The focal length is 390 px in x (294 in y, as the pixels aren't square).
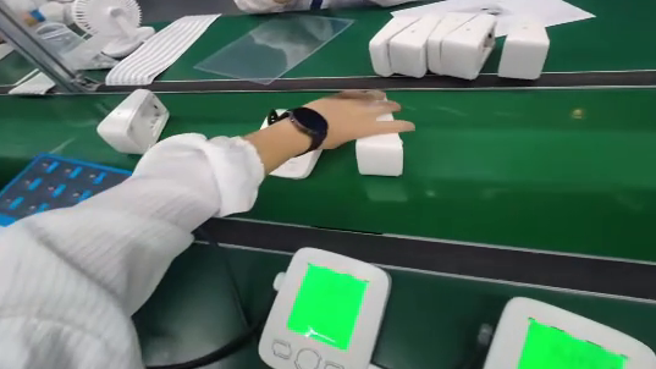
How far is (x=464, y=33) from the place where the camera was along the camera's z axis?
1.785ft

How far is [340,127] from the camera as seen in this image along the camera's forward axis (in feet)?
1.474

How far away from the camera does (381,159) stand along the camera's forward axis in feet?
1.581

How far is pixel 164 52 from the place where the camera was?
807 millimetres

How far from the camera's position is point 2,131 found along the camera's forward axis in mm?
963

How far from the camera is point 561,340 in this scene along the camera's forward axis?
368 millimetres

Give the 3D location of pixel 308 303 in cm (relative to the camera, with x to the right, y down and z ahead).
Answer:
(-2.0, 13.8, 41.7)

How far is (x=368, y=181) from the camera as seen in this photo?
22.59 inches

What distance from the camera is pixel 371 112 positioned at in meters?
0.453

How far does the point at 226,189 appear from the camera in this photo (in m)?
0.300

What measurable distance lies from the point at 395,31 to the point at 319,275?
470 mm

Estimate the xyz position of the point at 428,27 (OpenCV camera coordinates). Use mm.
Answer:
(163, -320, 569)

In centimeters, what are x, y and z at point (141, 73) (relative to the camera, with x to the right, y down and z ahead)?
(-39.9, -30.3, 76.2)
